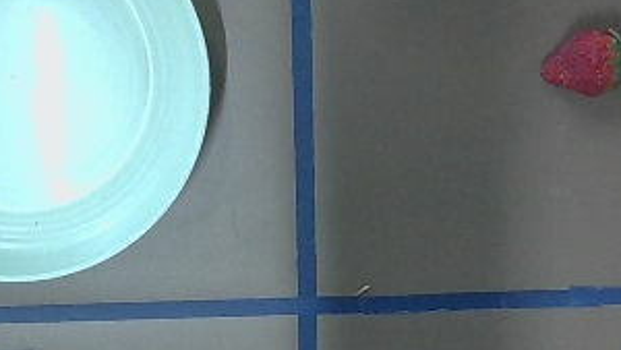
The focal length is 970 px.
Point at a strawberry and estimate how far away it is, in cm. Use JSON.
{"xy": [588, 65], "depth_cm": 45.3}
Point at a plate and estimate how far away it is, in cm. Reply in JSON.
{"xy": [1, 67], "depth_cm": 47.9}
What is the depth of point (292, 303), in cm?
51.2
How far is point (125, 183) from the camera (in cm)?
48.4
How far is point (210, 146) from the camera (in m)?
0.492
